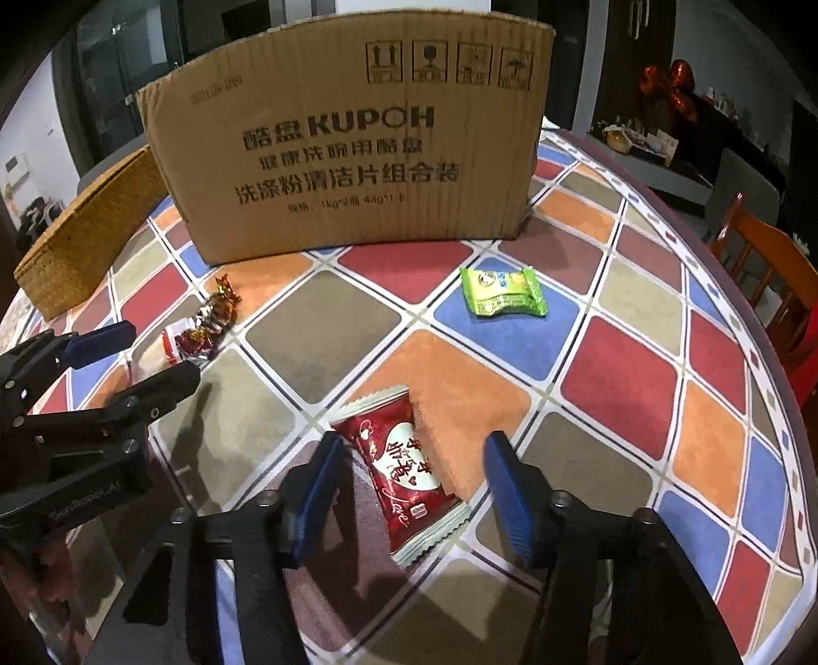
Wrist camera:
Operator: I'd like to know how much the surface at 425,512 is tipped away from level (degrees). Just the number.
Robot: 30
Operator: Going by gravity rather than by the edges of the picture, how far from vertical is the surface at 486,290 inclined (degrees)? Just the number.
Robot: 74
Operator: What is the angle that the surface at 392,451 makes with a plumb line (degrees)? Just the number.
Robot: 87
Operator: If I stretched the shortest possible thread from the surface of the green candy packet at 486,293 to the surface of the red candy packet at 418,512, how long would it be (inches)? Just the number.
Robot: 2
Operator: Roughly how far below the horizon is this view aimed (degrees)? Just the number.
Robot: 52
